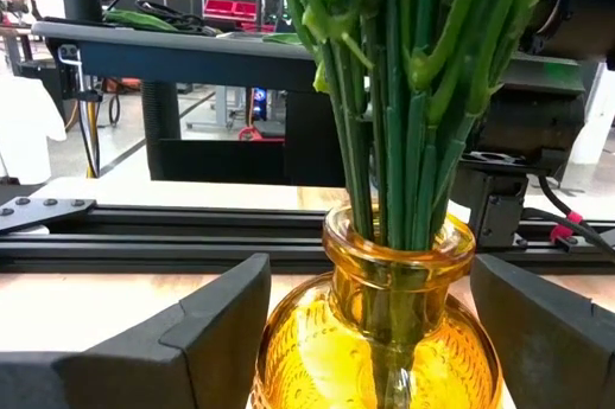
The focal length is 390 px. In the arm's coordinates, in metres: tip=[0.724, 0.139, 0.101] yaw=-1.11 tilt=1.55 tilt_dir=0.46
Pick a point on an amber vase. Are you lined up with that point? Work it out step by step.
Amber vase: pixel (376, 332)
Where the gripper would land if lowered vertically: below the image
Error right in the image ≈ -0.002 m
Error up in the image ≈ -0.029 m, after correcting for the viewing angle (in raw pixels, the point is above the landing spot)
Image right, in the arm's axes = (cos(yaw), sin(yaw)) = (cos(-1.11), sin(-1.11)) = (0.445, -0.896)
Image up, in the arm's axes = (-sin(yaw), cos(yaw)) = (0.896, 0.445)
Move = error right × image right + error up × image up = -0.002 × (0.445, -0.896) + (-0.029) × (0.896, 0.445) = (-0.027, -0.011) m
Goal = tip + move = (0.724, 0.139) + (-0.027, -0.011) = (0.697, 0.128) m
Distance to move = √((-0.027)² + (-0.011)²) = 0.029 m
Lined up (within 0.02 m)? 0.029 ≥ 0.02, so no
